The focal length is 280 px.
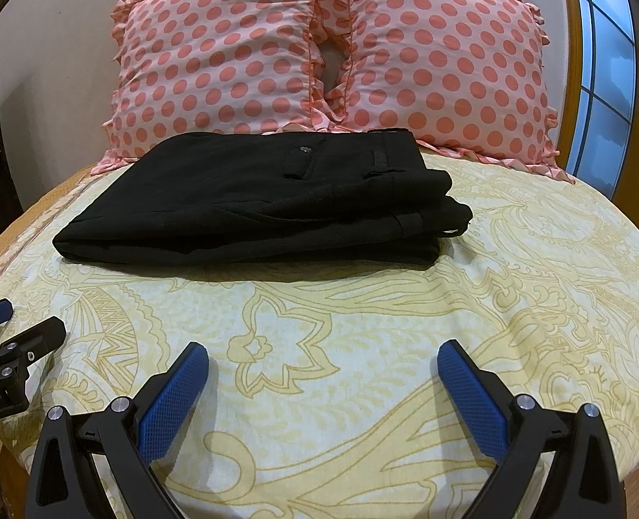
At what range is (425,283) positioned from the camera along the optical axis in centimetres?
15.6

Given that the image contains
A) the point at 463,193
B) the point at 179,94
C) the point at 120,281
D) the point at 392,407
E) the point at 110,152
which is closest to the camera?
the point at 392,407

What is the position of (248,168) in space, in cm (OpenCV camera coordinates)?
(-6.3, -8.1, 23.2)

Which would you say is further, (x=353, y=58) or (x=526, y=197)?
(x=353, y=58)

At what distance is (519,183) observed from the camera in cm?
31.7

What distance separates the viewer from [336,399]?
10.2 centimetres

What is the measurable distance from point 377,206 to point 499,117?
1.237ft

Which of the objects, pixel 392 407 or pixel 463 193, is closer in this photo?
pixel 392 407

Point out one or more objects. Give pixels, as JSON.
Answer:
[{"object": "window", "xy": [606, 79]}]

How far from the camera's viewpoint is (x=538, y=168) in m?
0.372

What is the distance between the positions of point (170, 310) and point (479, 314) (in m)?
0.178

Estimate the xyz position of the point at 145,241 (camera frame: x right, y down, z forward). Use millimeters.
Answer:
(-121, -14, 165)

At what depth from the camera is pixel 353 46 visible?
374mm

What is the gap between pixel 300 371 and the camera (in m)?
0.113

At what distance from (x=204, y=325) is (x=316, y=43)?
51.6 centimetres

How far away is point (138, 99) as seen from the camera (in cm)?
36.4

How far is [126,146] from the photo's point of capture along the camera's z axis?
41.3 cm

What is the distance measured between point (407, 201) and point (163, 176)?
224 millimetres
